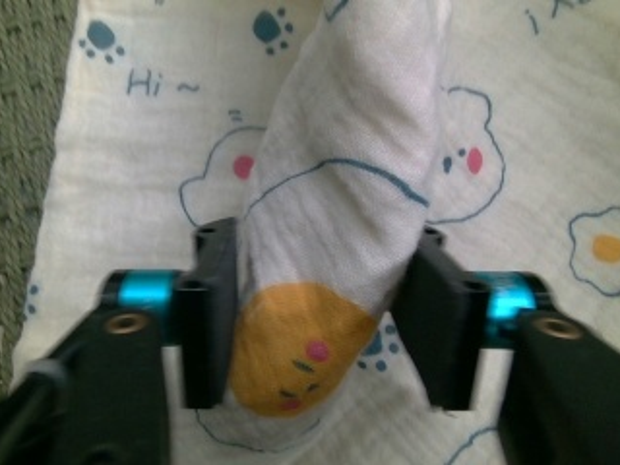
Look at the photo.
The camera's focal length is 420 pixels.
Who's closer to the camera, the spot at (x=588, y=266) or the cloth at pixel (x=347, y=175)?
The cloth at pixel (x=347, y=175)
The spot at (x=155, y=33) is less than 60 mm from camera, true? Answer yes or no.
No
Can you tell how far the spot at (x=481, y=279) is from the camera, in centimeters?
8.0 cm
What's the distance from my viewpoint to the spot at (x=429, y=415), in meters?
0.144 m
